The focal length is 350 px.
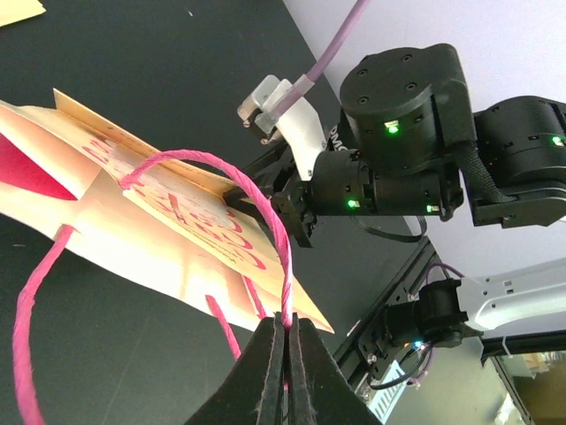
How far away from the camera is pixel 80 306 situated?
0.997ft

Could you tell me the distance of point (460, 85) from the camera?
0.605 ft

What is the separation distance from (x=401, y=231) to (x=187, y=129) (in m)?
0.509

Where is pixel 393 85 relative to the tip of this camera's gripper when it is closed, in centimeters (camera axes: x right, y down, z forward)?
(6.2, -10.8, 10.4)

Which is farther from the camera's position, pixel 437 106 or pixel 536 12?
pixel 536 12

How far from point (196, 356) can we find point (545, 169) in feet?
1.105

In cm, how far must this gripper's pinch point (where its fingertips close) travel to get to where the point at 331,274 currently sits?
45.7

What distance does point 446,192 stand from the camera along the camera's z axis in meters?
0.248

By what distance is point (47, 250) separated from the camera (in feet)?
0.992

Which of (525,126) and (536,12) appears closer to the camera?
(525,126)

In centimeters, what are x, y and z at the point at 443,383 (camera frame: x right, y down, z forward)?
(29.7, 31.3, 63.9)

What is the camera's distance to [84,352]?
0.293 metres

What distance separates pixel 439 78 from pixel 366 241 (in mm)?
477

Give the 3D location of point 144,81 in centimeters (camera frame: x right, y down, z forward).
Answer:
(-17.8, -17.0, 44.0)

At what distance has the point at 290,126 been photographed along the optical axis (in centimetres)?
26.5

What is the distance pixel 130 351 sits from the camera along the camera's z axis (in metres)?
0.317

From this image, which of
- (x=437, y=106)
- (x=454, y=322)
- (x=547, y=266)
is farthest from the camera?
(x=454, y=322)

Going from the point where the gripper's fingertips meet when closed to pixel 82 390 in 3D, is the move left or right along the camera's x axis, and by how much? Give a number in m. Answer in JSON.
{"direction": "left", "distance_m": 0.167}

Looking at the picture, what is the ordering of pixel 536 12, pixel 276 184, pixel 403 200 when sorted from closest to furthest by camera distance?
pixel 403 200, pixel 276 184, pixel 536 12

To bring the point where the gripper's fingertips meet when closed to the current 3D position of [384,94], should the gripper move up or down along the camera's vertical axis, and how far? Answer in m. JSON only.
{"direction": "up", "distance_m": 0.102}

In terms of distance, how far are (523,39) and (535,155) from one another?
0.545 meters

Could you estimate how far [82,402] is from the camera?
28.0cm

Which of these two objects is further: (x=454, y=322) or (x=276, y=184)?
(x=454, y=322)

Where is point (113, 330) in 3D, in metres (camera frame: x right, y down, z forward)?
(-0.155, 0.105, 0.314)

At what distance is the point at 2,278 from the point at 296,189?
0.246 m

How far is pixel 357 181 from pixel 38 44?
0.366 meters

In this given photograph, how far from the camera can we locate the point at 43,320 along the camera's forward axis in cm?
28.3
